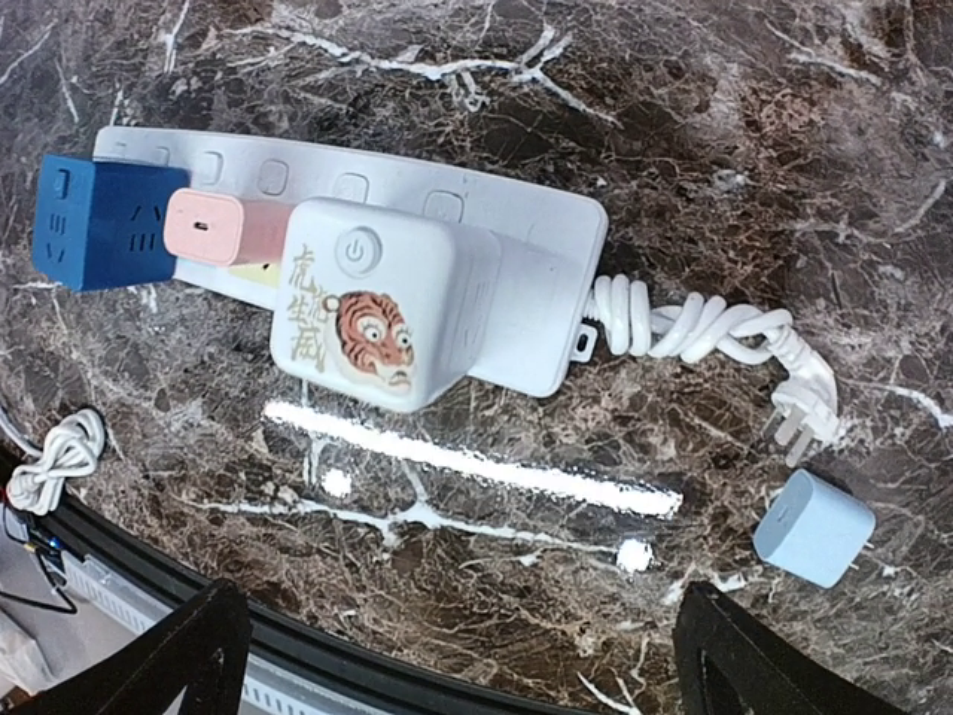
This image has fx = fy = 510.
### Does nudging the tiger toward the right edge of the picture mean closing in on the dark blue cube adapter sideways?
No.

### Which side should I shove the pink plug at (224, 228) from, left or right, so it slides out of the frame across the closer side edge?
Right.

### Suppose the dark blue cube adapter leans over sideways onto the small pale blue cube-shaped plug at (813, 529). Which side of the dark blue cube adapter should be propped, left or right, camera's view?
Right.

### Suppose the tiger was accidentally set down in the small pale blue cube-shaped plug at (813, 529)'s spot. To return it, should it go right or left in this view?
Left.

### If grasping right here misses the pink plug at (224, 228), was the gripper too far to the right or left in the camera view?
Right.

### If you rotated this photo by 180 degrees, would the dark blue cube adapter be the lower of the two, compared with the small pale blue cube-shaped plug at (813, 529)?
Yes.

